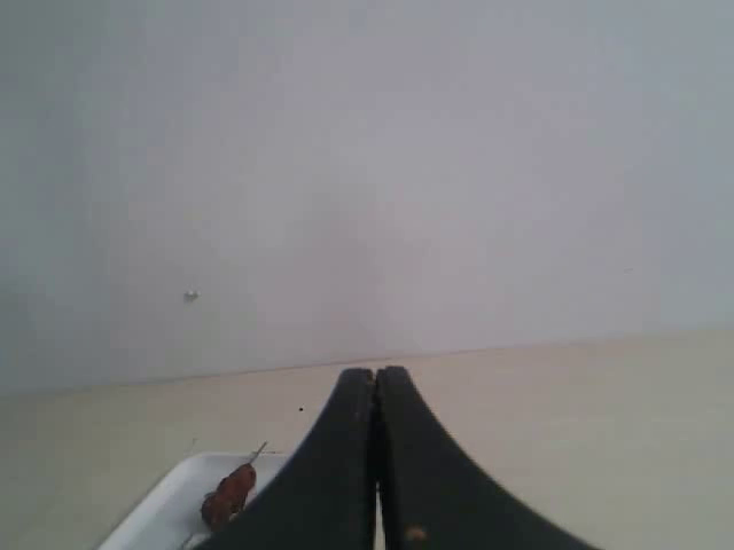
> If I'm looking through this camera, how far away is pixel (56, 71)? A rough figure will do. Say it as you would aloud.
seventy-one centimetres
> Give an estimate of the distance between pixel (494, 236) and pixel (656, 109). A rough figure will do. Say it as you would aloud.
twenty centimetres
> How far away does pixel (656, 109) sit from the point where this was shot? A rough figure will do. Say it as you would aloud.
fifty-seven centimetres
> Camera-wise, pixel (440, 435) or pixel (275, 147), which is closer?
pixel (440, 435)
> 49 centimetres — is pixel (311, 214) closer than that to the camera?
no
